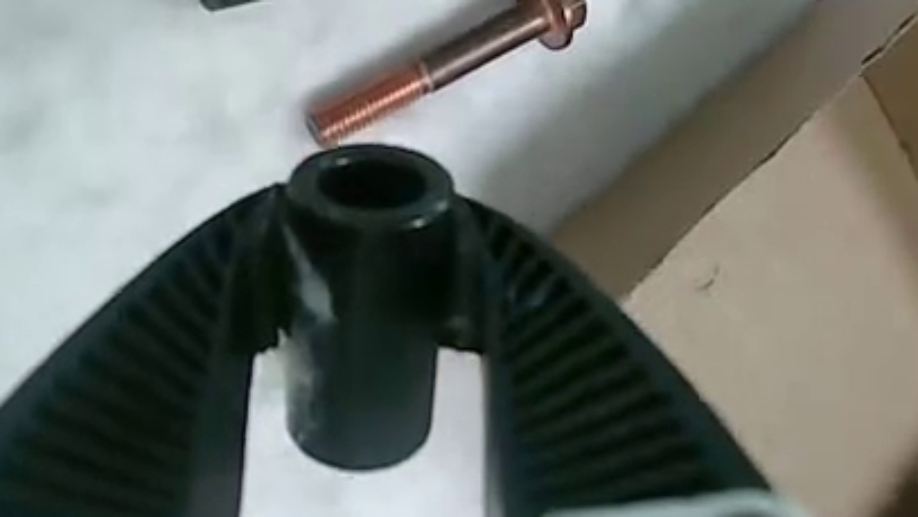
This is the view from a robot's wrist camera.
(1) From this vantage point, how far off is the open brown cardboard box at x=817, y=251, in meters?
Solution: Roughly 0.295 meters.
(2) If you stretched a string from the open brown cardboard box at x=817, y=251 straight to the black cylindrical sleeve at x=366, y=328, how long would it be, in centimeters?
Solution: It comes to 21.2 centimeters.
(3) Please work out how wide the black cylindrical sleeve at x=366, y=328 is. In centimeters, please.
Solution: It measures about 1.9 centimeters.
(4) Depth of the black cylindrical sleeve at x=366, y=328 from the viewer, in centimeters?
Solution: It's 12.0 centimeters away.
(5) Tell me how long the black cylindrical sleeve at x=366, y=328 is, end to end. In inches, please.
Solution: It's about 1.6 inches long.
